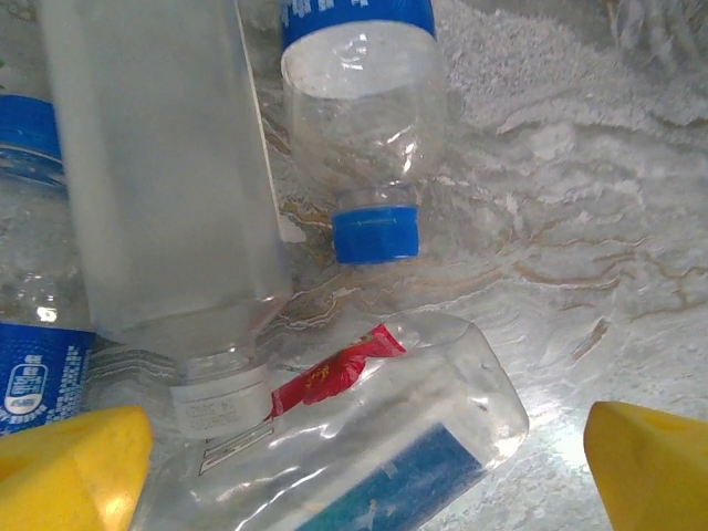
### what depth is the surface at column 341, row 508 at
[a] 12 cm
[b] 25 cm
a

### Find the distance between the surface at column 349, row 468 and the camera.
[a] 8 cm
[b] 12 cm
b

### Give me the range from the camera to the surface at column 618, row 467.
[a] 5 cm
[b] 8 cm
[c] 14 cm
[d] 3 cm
b

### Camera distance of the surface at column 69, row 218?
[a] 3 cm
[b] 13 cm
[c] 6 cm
b

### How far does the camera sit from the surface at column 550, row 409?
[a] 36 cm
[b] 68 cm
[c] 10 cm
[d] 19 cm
d

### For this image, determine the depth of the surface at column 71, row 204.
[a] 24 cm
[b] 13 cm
b

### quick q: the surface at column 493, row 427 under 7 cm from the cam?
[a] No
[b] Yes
a

